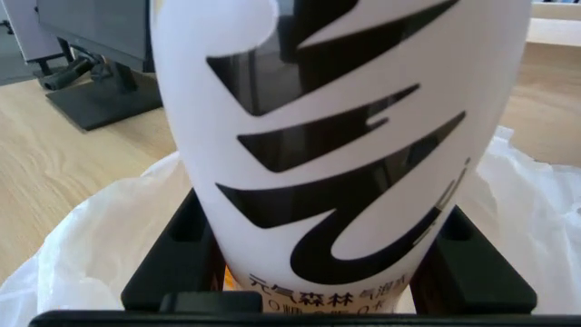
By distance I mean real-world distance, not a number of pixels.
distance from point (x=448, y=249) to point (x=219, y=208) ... 0.058m.
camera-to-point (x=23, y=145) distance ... 0.457m.
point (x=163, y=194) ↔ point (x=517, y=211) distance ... 0.237m.
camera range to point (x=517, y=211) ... 0.187m.
